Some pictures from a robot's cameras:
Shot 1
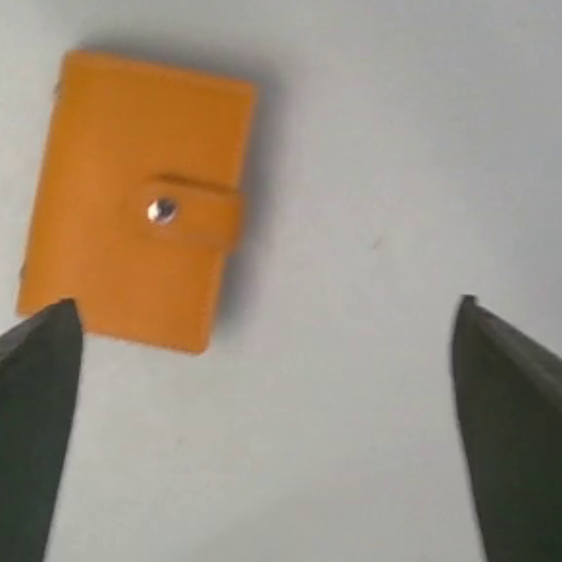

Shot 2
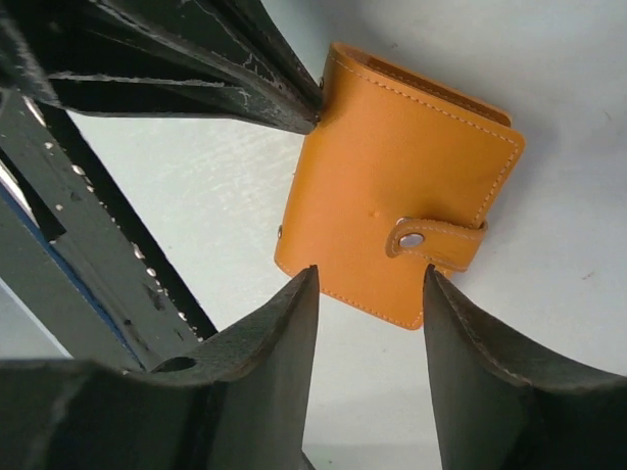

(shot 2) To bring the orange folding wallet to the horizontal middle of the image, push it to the left.
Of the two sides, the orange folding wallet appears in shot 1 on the left.
